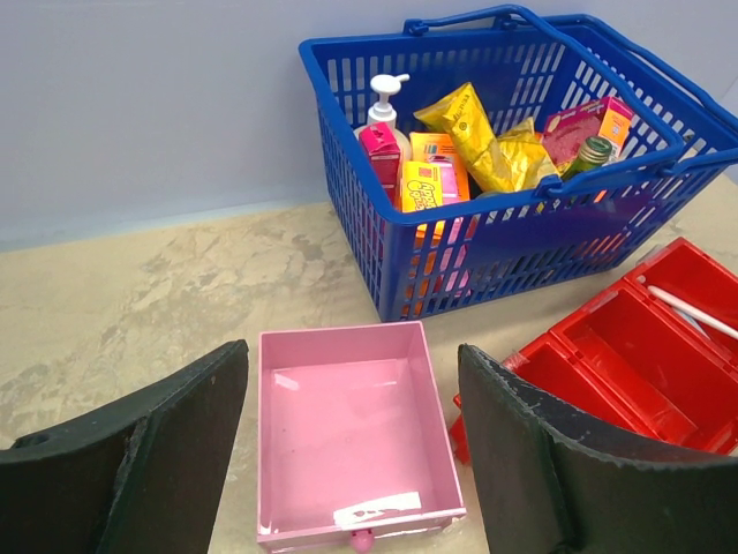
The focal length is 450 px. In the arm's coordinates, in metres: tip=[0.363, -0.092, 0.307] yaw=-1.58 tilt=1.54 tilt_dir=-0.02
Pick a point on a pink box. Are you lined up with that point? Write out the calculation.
Pink box: pixel (358, 470)
Going straight down, the gripper lands at: (343, 533)
Error right in the image: about 0.012 m
Error up in the image: about 0.051 m
Image right, in the arm's axes = (cos(yaw), sin(yaw)) = (cos(-1.58), sin(-1.58)) = (-0.009, -1.000)
Image up, in the arm's axes = (-sin(yaw), cos(yaw)) = (1.000, -0.009)
Move = error right * image right + error up * image up = 0.012 * (-0.009, -1.000) + 0.051 * (1.000, -0.009) = (0.051, -0.012) m
Goal = tip + move = (0.363, -0.092) + (0.051, -0.012) = (0.414, -0.104) m
Length of the move = sqrt(0.051^2 + (-0.012)^2) = 0.052 m
Lined up (within 0.02 m)? 0.052 >= 0.02, so no
